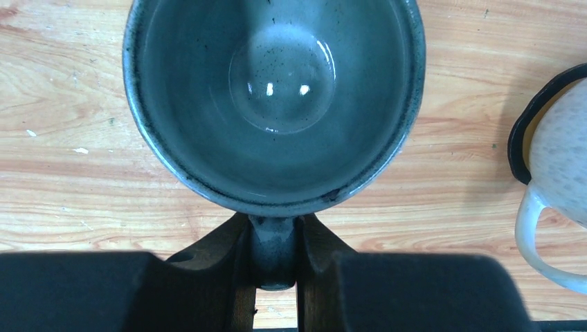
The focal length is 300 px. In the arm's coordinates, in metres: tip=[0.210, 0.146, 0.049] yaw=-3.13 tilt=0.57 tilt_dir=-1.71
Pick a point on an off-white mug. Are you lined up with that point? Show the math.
Off-white mug: at (557, 186)
Where the gripper would land: (278, 203)
Error right in the image: about 0.151 m
Error up in the image: about 0.003 m
Image right, in the arm's axes = (cos(yaw), sin(yaw)) = (cos(-3.13), sin(-3.13)) = (-1.000, -0.012)
Image up, in the arm's axes = (-sin(yaw), cos(yaw)) = (0.012, -1.000)
Move = error right * image right + error up * image up = 0.151 * (-1.000, -0.012) + 0.003 * (0.012, -1.000) = (-0.151, -0.005) m
New position = tip + move = (0.210, 0.146) + (-0.151, -0.005) = (0.059, 0.141) m
Length of the move = sqrt((-0.151)^2 + (-0.005)^2) = 0.151 m
Lined up (within 0.02 m)? 0.151 >= 0.02, so no
